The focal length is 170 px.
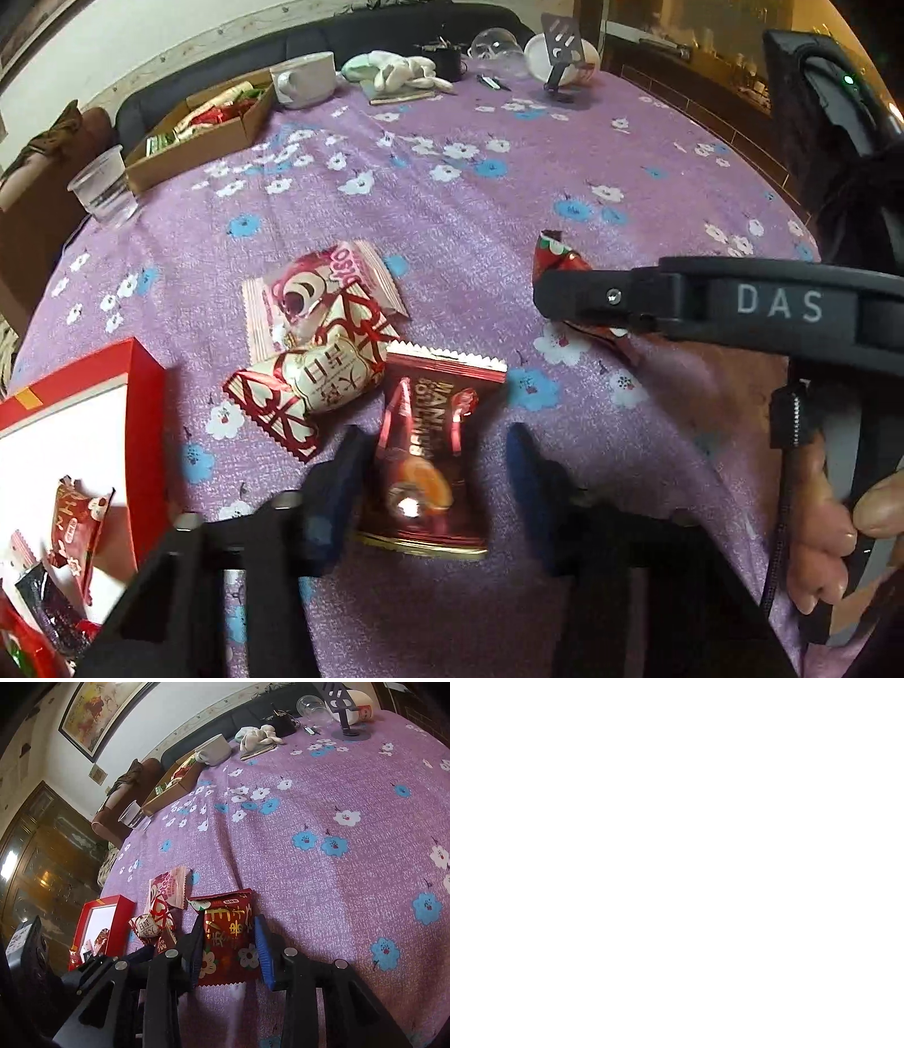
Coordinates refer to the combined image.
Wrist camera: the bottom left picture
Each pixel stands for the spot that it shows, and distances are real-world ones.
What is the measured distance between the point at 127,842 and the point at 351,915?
0.524 meters

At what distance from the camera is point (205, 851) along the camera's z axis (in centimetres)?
20.7

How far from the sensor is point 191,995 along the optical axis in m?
0.123

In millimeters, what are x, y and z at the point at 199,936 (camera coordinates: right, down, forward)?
(-17, 35, 96)

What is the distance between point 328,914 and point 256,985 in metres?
0.070

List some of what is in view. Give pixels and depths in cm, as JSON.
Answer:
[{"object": "red flowered packet", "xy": [227, 935], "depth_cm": 10.6}]

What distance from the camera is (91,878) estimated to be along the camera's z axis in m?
2.352

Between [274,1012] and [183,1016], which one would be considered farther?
[183,1016]

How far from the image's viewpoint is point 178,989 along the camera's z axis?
63 mm

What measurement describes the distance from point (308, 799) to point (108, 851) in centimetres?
315.8

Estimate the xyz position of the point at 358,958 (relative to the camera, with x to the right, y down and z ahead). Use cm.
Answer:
(7.9, 5.1, 7.6)

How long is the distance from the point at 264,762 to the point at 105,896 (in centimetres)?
46.5

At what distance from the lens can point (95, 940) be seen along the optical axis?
209 millimetres

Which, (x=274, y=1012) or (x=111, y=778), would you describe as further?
(x=111, y=778)

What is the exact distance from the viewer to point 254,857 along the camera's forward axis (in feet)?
0.527

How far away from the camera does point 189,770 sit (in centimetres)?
36.3

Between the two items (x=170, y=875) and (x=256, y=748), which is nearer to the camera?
(x=170, y=875)

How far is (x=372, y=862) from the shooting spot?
0.097 m
